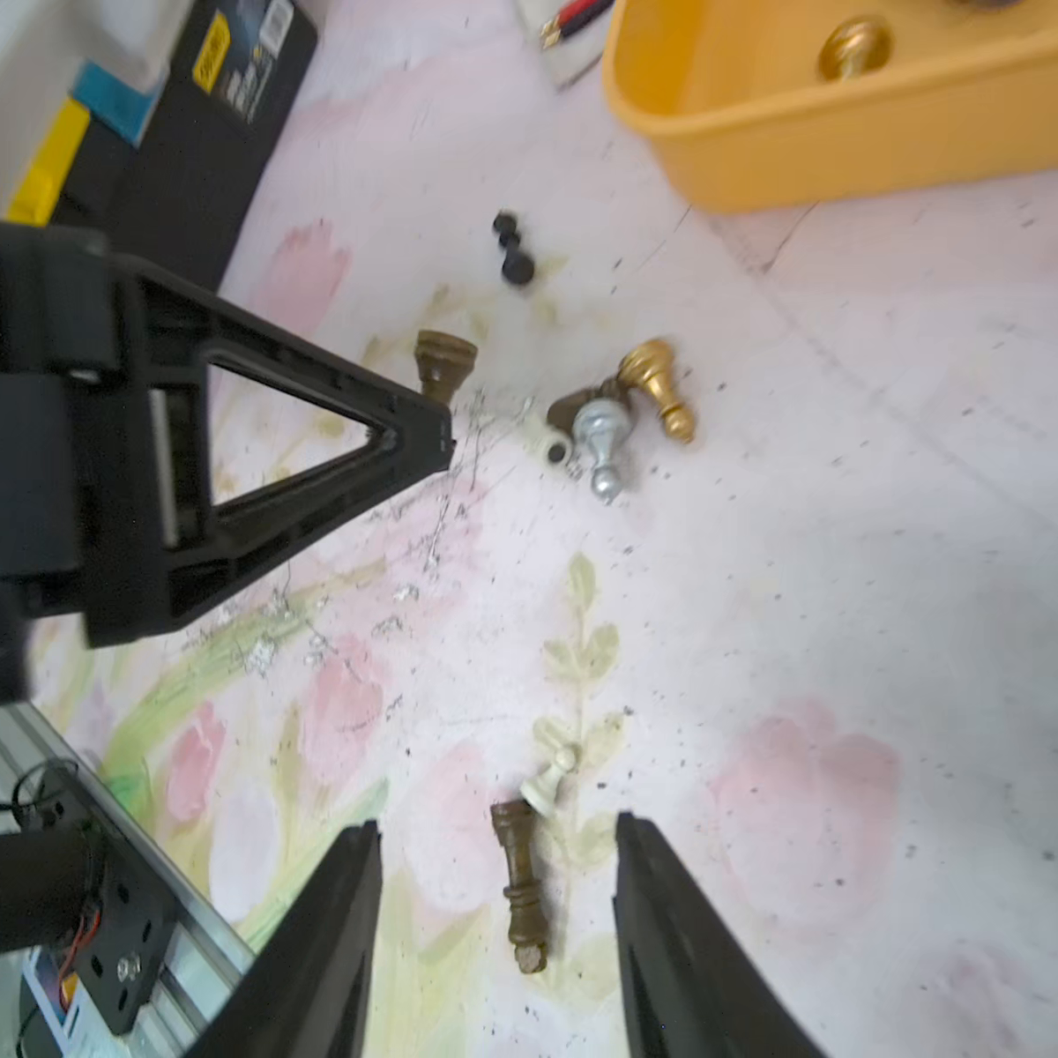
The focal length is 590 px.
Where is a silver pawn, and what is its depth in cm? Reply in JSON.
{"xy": [605, 420], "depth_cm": 25.2}
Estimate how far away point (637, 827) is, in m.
0.089
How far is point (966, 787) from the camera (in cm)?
17.5
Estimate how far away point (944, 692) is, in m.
0.184
